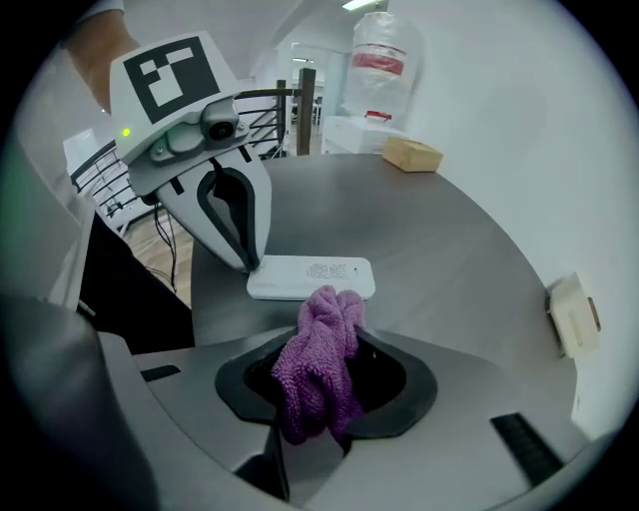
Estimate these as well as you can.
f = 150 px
| the spot at (x=384, y=221) to the spot at (x=225, y=351) depth separation | 7.5 in |
| the spot at (x=351, y=234) to the spot at (x=257, y=156) depth separation | 3.9 in |
| the spot at (x=353, y=206) to the spot at (x=434, y=339) depth separation | 5.0 in |
| depth reading for the spot at (x=401, y=214) | 10.4 in |
| 3D dist the spot at (x=384, y=221) to the spot at (x=401, y=214) | 2.1 in |
